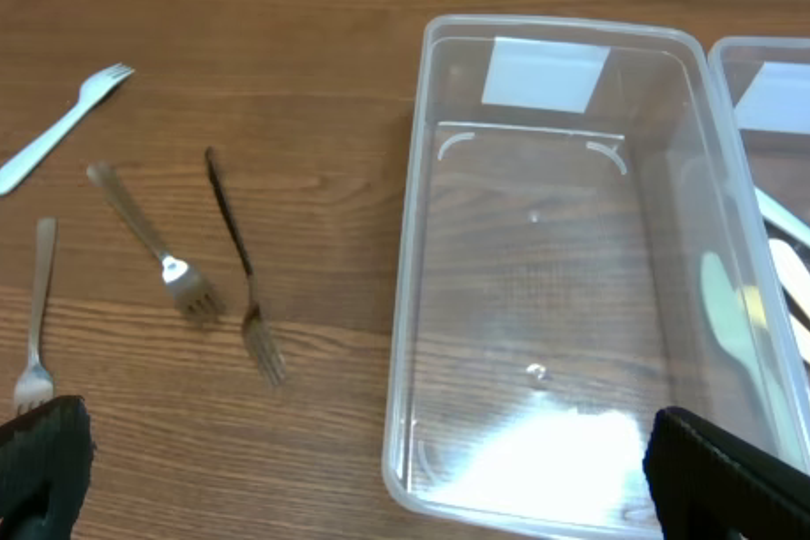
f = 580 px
Only counting the approach direction, the thin metal fork @ [187, 286] is forward of the fingertip plane by 27cm.
Compared with the fingertips, the thin metal fork @ [187, 286] sits off to the side by 13cm left.
